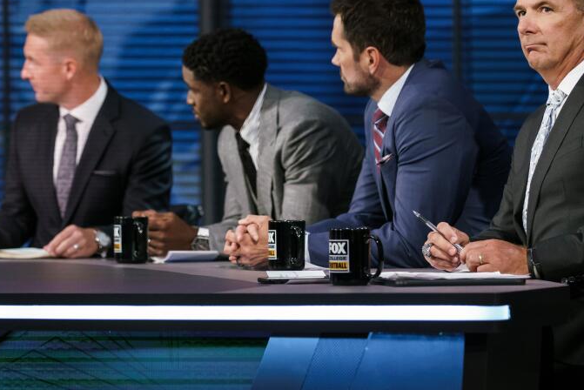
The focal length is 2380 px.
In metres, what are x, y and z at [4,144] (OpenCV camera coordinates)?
(-1.28, -0.22, 10.62)

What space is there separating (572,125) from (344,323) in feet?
4.91

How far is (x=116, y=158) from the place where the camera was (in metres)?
8.34

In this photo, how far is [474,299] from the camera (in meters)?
3.84

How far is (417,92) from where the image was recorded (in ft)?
20.7

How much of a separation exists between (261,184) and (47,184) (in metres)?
1.01

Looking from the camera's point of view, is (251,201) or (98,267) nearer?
(98,267)

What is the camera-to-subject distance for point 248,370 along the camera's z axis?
4284mm

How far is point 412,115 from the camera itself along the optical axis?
6151 mm

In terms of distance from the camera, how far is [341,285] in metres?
4.37

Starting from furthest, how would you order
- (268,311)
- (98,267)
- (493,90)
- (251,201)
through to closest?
(493,90) > (251,201) > (98,267) > (268,311)

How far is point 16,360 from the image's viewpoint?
4.38 metres

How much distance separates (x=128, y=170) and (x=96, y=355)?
407 cm

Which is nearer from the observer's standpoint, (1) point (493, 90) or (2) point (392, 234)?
(2) point (392, 234)

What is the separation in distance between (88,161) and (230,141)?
51 centimetres

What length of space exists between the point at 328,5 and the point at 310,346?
20.2 feet

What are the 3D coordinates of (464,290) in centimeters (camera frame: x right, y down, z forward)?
(29, 16, 400)

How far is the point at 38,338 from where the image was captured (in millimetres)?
4333

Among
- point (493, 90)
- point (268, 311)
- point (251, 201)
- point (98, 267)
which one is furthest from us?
point (493, 90)

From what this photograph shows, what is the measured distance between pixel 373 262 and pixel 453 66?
381 cm

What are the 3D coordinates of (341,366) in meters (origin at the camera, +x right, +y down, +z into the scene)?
(0.09, 0.30, 4.16)

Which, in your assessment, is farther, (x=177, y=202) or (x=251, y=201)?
(x=177, y=202)

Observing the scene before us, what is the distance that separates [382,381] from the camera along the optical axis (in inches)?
163
